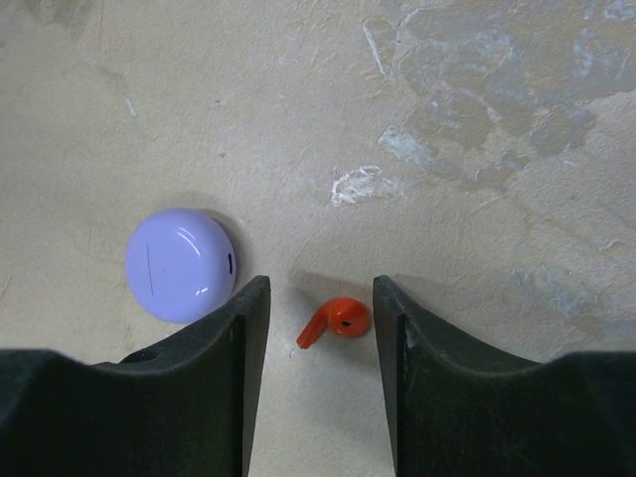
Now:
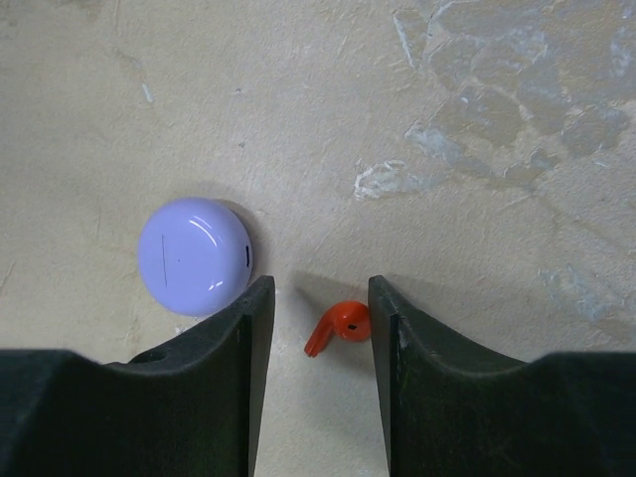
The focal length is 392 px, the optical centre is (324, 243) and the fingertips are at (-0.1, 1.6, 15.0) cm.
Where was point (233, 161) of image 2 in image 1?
[214, 171]
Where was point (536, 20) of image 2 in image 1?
[500, 24]
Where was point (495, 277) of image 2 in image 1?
[471, 277]
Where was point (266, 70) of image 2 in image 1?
[243, 81]
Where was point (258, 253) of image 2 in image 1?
[242, 260]
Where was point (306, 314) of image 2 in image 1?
[292, 317]
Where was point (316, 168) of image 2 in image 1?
[294, 175]
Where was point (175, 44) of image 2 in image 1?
[155, 59]
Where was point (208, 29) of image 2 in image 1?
[186, 43]
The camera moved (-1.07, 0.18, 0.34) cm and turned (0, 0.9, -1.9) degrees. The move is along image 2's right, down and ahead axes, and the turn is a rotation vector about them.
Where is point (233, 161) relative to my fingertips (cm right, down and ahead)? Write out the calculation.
In image 1: (214, 171)
Lens distortion: small
Corrected for the turn = (214, 171) rotated by (0, -0.9, 1.9) degrees = (210, 167)
Shift in x = 210 - 233 = -23 px
Pixels from centre = 210 - 324 = -114 px
Depth = (focal length * move right - pixels from centre * move ahead) / shift = (392 * (-1.07) - (-114) * 0.34) / (-23) = (-419.44 - (-38.76)) / (-23) = -380.68 / (-23) = 16.6 cm
Right of the camera = (x - centre x) * depth / focal length = (233 - 324) * 16.6 / 392 = -3.9 cm
Down from the camera = (y - centre y) * depth / focal length = (161 - 243) * 16.6 / 392 = -3.5 cm
From the fingertips = (right, down, depth) - fingertips = (-3.9, -3.5, 16.6) - (-0.1, 1.6, 15.0) = (-3.8, -5.1, 1.6) cm
If I closed now, would that point be between the fingertips? no
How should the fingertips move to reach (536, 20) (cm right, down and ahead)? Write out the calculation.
In image 1: (500, 24)
Lens distortion: small
Corrected for the turn = (500, 24) rotated by (0, -0.9, 1.9) degrees = (500, 31)
Shift in x = 500 - 536 = -36 px
Pixels from centre = 500 - 324 = 176 px
Depth = (focal length * move right - pixels from centre * move ahead) / shift = (392 * (-1.07) - 176 * 0.34) / (-36) = (-419.44 - 59.84) / (-36) = -479.28 / (-36) = 13.3 cm
Right of the camera ≈ 7.3 cm
Down from the camera ≈ -7.7 cm
From the fingertips = (right, down, depth) - fingertips = (7.3, -7.7, 13.3) - (-0.1, 1.6, 15.0) = (7.4, -9.3, -1.7) cm
If I closed now, would that point be between the fingertips? no
